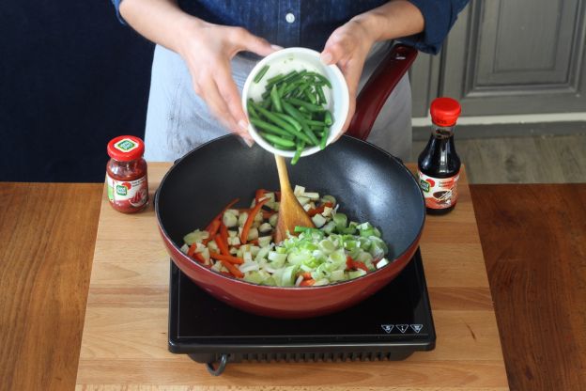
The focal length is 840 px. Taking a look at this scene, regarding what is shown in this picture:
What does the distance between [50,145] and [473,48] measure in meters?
1.41

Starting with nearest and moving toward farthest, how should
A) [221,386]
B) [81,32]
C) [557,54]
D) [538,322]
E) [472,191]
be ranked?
[221,386] < [538,322] < [472,191] < [81,32] < [557,54]

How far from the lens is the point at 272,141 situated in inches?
50.6

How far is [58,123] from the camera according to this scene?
2.53 m

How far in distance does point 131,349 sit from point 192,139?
0.64m

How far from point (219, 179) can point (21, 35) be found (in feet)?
3.73

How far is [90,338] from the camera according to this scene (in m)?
1.33

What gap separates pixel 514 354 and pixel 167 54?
0.96 m

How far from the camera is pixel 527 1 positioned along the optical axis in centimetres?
269

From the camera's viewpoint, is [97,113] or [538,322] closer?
[538,322]

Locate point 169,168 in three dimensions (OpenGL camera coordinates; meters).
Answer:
(-0.23, 0.05, -1.55)

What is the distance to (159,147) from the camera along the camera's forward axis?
188cm

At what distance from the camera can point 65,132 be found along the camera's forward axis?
8.38 feet

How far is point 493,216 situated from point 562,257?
16 cm

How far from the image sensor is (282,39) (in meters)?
1.59

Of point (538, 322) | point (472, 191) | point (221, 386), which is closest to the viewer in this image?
point (221, 386)

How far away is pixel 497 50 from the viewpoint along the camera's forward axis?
9.24ft

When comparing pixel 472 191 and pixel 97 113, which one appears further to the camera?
pixel 97 113

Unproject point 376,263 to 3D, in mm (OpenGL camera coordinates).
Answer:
(137, -113, -1382)

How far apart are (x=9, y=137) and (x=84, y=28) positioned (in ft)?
1.36

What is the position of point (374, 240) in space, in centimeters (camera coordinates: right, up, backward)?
(14, -8, -142)

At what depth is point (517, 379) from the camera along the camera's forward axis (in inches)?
56.1

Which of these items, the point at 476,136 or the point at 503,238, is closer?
the point at 503,238
